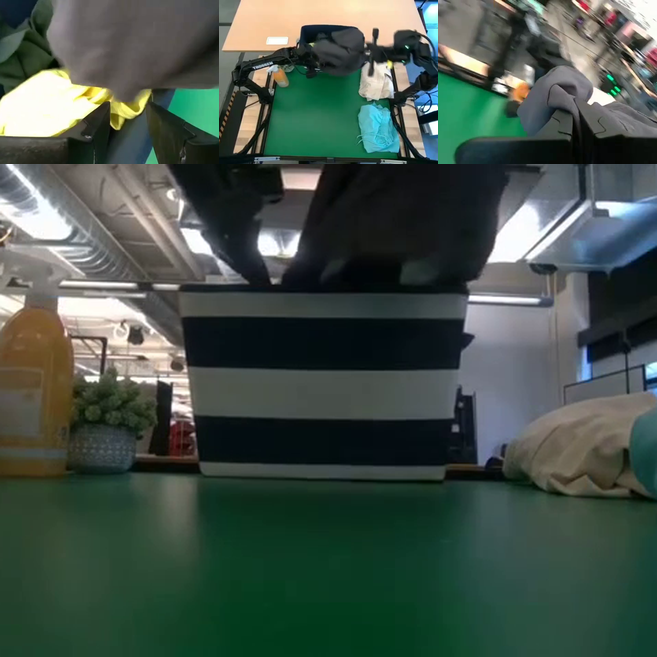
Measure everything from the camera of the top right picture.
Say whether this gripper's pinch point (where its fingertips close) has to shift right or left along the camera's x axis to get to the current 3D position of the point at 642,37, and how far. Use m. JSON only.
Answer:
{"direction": "right", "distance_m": 2.420}

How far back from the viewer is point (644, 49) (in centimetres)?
360.0

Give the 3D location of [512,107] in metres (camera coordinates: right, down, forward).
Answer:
(-0.156, 0.117, 0.680)

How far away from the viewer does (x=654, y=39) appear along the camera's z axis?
3.510 m

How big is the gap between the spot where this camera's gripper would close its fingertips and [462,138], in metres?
0.583

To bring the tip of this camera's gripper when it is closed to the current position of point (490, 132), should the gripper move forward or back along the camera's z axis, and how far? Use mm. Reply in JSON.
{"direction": "forward", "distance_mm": 516}

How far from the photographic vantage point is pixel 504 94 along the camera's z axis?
2.557 feet

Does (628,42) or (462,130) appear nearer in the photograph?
(462,130)

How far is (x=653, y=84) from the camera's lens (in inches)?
123.08

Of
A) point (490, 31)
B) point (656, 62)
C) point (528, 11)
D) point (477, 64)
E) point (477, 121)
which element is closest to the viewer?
point (528, 11)

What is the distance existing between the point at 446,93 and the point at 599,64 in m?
4.107

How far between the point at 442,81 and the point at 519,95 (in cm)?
34.1

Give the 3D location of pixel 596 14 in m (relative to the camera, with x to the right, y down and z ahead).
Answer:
(1.697, -2.337, 5.007)

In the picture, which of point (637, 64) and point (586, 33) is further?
point (586, 33)

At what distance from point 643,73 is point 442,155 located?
3.844 metres

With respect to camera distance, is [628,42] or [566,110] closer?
[566,110]

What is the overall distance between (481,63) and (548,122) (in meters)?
0.873

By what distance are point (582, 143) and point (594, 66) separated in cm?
433.3

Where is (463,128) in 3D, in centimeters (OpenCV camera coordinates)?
(-31.9, 17.8, 57.9)

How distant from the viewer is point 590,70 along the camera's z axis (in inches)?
148.30

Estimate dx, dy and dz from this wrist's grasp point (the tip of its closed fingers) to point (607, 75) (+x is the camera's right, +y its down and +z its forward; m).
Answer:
(1.359, -0.159, 3.208)

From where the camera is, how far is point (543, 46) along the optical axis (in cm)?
37.9

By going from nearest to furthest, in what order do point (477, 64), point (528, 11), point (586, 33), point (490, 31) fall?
1. point (528, 11)
2. point (477, 64)
3. point (490, 31)
4. point (586, 33)

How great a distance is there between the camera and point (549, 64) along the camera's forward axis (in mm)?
366

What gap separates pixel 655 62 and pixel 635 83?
2.550 feet

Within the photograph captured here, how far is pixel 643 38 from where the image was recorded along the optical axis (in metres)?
3.606

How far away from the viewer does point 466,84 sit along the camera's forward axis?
72.4cm
